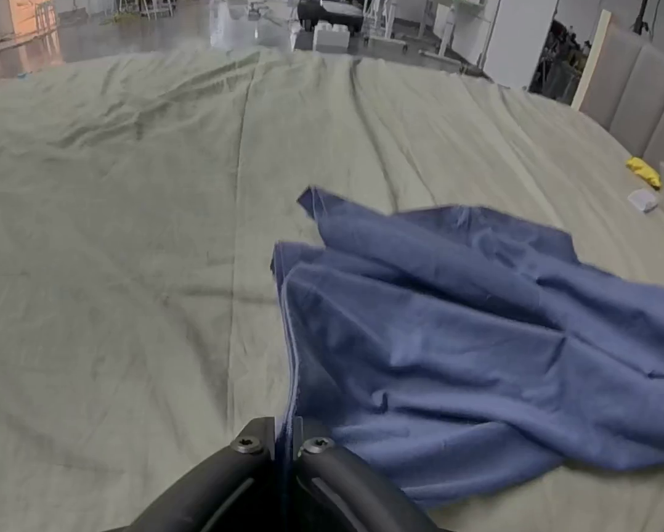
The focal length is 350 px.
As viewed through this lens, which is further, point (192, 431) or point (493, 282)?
point (493, 282)

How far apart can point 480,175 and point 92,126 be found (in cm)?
54.7

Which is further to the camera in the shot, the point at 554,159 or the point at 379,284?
the point at 554,159

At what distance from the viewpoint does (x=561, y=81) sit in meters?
3.041

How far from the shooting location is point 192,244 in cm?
27.1

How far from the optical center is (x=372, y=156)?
419mm

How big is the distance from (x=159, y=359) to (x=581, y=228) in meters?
0.519

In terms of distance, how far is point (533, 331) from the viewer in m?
0.236

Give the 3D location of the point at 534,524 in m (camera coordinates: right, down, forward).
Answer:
(0.138, 0.164, 0.163)

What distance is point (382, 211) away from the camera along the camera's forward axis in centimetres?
34.3

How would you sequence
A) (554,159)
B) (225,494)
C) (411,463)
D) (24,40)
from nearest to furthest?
(225,494) → (411,463) → (554,159) → (24,40)

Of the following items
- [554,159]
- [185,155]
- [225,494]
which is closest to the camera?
[225,494]

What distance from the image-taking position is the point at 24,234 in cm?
24.1

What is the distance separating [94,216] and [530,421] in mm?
384

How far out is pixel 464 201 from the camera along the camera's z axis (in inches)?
15.28

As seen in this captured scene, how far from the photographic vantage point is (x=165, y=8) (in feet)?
12.410

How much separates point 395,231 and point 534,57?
284.0 centimetres

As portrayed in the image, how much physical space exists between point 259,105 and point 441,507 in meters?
0.525

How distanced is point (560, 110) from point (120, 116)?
3.788 feet

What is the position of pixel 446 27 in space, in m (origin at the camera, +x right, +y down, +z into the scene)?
(1.407, -2.721, 3.345)

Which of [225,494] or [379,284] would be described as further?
[379,284]

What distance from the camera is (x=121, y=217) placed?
0.278 meters

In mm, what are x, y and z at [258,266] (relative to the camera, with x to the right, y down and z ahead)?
(-57, 0, 268)
